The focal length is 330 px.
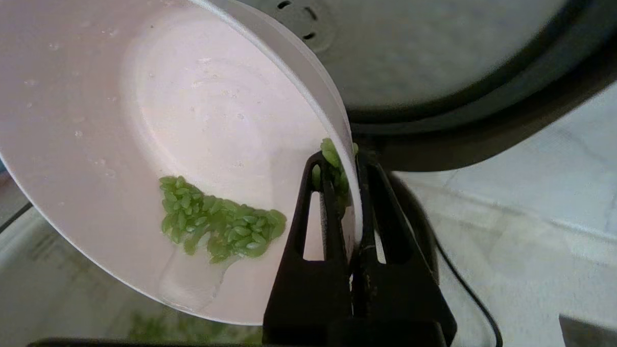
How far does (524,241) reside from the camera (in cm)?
41.1

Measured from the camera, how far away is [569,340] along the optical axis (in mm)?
369

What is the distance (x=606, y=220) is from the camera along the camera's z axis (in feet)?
1.253

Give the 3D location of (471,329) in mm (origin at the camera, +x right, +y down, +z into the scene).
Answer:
(183, 176, 362)

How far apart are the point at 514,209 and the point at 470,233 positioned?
0.196 ft

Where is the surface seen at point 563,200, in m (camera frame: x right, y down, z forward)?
(0.300, 0.032, 0.379)

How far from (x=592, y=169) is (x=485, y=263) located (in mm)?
156

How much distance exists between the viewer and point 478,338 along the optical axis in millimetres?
357

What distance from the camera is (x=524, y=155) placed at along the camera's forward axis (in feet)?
1.156

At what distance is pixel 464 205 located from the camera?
413 millimetres

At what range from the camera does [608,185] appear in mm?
353

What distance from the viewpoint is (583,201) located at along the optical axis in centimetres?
37.3

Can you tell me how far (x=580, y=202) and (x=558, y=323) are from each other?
14.5 centimetres

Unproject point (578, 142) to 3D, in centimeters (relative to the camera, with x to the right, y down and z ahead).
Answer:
(27.5, -3.2, 32.8)

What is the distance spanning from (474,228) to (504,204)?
4.8cm

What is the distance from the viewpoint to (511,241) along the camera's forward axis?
0.412 metres

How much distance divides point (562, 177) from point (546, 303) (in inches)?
6.10

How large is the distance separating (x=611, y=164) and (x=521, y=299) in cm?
18.1
